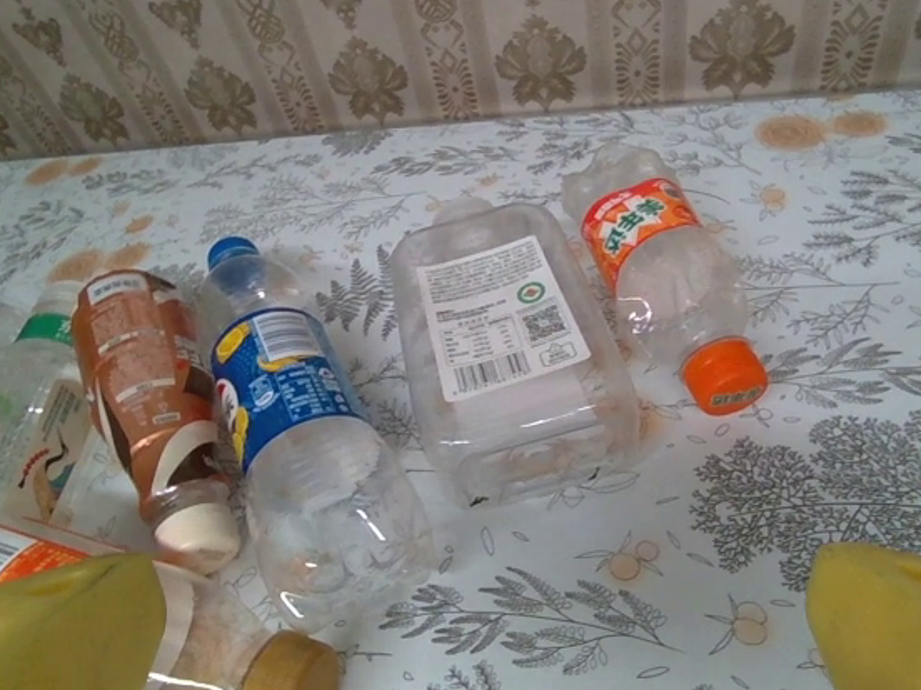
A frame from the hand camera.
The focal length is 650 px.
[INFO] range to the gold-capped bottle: 207 millimetres
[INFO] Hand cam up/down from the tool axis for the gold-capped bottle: down
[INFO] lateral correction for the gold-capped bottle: 71 millimetres to the left
